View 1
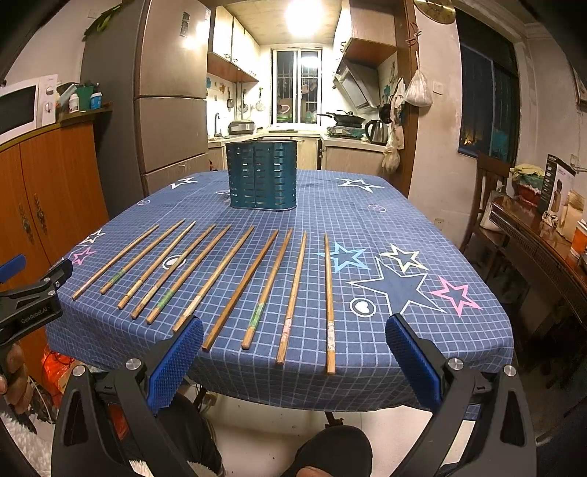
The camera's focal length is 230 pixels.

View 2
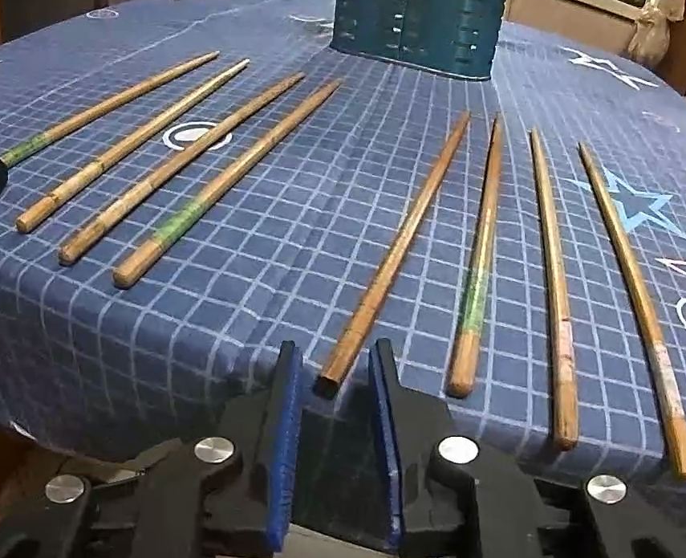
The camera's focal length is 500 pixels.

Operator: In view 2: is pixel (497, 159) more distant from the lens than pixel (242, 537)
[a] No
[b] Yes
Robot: [b]
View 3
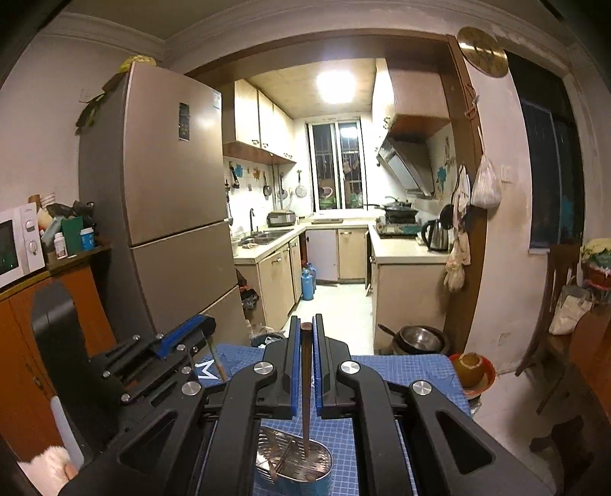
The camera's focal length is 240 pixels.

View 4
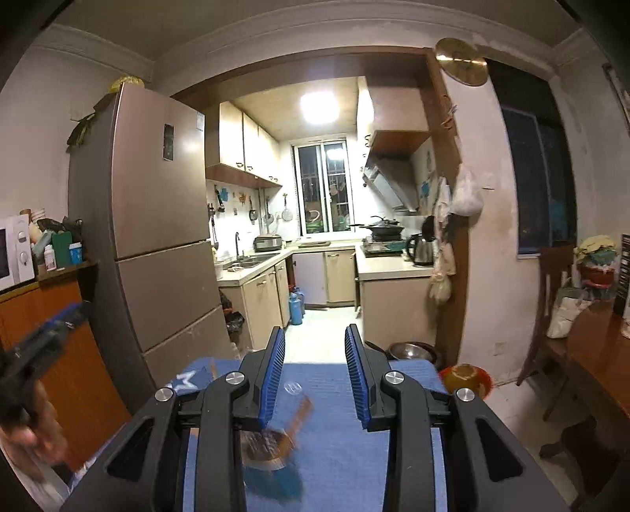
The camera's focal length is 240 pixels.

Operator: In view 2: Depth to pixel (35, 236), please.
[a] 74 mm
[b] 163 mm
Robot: [b]
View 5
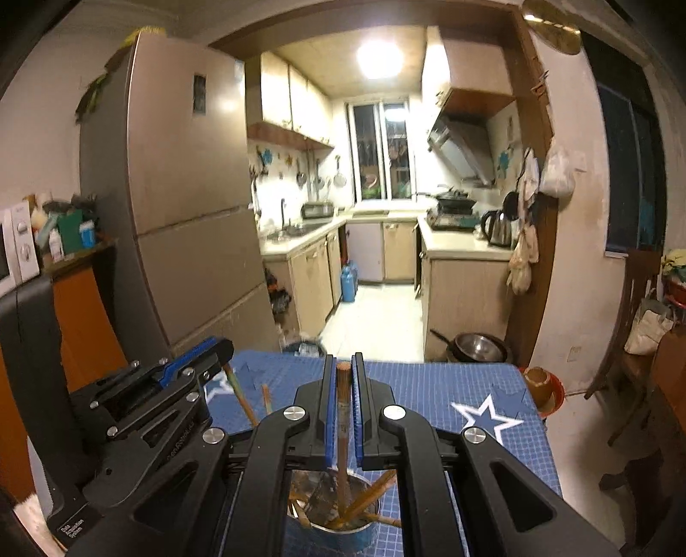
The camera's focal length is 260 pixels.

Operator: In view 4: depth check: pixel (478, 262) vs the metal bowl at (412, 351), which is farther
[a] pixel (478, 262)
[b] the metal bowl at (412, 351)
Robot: [b]
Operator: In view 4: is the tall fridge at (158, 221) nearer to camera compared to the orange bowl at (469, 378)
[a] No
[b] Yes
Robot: [b]
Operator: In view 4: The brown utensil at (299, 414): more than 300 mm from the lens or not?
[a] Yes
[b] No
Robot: [a]
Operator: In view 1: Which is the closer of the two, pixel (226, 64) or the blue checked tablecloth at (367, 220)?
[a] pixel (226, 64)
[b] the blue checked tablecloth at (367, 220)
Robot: [b]
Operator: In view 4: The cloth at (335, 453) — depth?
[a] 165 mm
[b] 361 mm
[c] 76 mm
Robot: [b]
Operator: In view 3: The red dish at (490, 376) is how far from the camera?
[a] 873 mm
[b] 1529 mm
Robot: [a]
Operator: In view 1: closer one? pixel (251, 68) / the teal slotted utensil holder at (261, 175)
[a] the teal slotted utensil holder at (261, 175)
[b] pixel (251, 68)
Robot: [a]
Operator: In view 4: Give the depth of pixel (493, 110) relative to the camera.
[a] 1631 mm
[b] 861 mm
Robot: [b]
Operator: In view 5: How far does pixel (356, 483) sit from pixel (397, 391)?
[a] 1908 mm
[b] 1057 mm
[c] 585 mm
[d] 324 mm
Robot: [d]
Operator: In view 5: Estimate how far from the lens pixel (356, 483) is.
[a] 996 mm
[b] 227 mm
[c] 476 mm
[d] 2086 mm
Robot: [b]
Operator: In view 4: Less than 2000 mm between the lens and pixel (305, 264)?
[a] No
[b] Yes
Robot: [a]
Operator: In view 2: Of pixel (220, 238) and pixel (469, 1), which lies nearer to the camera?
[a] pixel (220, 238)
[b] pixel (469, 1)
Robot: [a]
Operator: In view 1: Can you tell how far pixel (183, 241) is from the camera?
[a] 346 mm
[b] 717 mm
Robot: [a]
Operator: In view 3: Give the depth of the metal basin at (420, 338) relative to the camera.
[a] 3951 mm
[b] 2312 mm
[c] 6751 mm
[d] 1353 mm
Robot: [d]
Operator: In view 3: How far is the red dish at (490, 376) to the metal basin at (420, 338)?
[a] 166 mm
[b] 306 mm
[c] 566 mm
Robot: [c]
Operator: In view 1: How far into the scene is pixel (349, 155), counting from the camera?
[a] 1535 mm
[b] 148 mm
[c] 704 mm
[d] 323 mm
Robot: [a]
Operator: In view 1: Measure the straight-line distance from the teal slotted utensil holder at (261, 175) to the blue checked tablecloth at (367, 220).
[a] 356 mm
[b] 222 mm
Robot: [b]
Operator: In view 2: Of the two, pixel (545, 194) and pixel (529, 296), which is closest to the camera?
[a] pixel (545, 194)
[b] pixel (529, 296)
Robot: [b]
